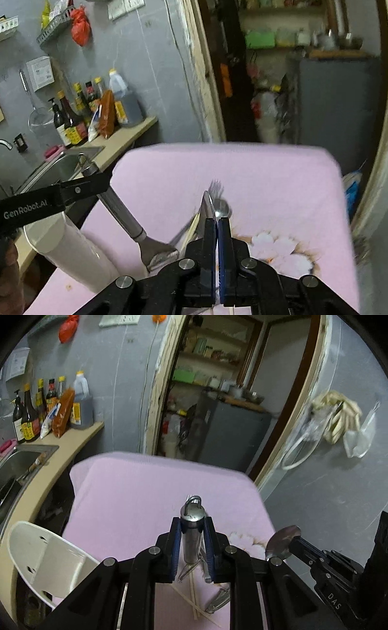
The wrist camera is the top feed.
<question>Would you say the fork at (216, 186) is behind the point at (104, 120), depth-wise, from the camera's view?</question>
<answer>Nope</answer>
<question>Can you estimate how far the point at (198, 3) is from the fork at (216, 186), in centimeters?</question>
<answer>63.1 centimeters</answer>
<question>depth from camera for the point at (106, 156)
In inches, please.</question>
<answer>24.4 inches</answer>
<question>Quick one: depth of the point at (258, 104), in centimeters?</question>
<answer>148.6 centimeters</answer>
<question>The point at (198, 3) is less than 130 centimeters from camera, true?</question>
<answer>Yep</answer>
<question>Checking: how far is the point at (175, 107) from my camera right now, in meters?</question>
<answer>0.769 meters</answer>
